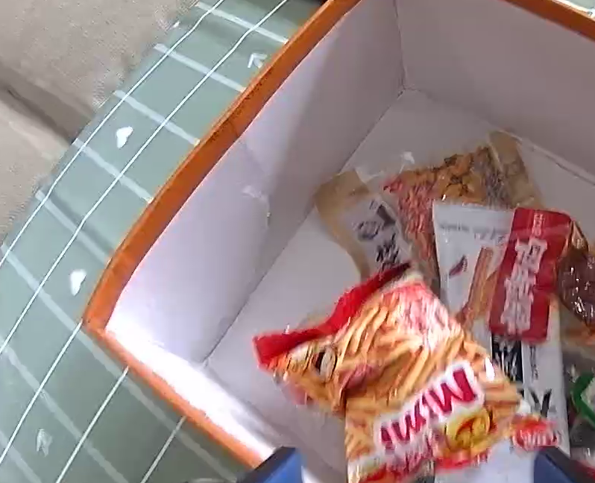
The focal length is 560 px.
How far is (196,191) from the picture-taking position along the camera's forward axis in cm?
22.0

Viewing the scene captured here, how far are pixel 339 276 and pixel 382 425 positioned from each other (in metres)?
0.124

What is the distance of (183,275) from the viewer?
239 millimetres

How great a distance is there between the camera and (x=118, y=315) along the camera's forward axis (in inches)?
8.31

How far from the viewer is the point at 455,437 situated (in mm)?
179

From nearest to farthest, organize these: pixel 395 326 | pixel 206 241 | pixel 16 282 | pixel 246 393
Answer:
pixel 395 326 < pixel 206 241 < pixel 246 393 < pixel 16 282

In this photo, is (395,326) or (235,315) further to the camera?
(235,315)

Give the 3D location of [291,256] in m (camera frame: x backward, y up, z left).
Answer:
(-0.305, -0.008, 0.004)

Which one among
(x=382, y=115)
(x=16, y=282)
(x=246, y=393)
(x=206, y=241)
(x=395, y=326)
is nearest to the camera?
(x=395, y=326)

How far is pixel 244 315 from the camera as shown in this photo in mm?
298

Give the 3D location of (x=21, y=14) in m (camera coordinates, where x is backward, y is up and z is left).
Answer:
(-0.492, 0.240, 0.293)

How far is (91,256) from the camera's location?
13.89 inches

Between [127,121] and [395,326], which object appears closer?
[395,326]

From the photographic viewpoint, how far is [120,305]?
0.209 meters

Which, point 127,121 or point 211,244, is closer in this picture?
point 211,244

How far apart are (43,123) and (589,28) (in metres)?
0.433

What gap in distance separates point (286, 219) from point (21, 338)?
0.677 ft

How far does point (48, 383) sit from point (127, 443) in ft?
0.242

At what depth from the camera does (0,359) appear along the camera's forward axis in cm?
34.5

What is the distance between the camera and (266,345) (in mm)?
207

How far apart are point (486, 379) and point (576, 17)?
150 millimetres

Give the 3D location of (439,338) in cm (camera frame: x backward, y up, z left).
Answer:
(-19.6, -3.5, -5.2)
